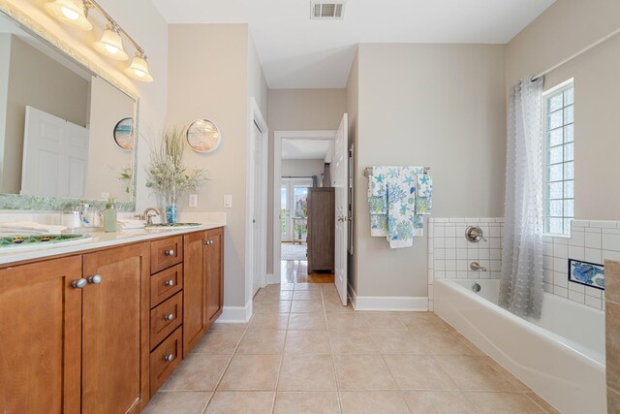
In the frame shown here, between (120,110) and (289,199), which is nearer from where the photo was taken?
(120,110)

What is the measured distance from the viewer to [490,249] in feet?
8.26

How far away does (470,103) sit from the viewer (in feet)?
8.37

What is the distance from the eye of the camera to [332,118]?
11.6 feet

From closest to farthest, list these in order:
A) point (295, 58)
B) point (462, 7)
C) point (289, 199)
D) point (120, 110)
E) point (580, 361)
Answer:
point (580, 361) → point (120, 110) → point (462, 7) → point (295, 58) → point (289, 199)

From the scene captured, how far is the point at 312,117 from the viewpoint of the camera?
353cm

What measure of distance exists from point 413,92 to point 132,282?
269 centimetres

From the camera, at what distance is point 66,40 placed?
138 cm

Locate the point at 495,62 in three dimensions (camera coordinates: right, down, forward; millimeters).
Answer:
(1816, -1413, 2566)

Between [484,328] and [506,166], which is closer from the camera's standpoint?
[484,328]

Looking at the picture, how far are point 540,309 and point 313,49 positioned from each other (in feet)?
10.1

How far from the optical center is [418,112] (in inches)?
100

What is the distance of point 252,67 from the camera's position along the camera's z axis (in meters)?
2.54

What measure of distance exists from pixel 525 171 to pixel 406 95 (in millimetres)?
1213

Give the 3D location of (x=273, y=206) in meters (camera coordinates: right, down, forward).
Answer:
(-0.48, -0.01, 3.49)

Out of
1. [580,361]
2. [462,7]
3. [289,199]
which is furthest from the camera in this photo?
[289,199]

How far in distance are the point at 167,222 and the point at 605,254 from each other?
3103mm

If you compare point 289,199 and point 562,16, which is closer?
point 562,16

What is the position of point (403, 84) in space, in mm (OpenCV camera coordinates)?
(913, -1192, 2561)

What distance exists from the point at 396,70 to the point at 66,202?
2.77m

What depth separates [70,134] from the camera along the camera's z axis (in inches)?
53.4

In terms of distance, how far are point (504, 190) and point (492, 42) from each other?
1.45 m

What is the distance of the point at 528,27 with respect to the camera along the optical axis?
2.32 metres
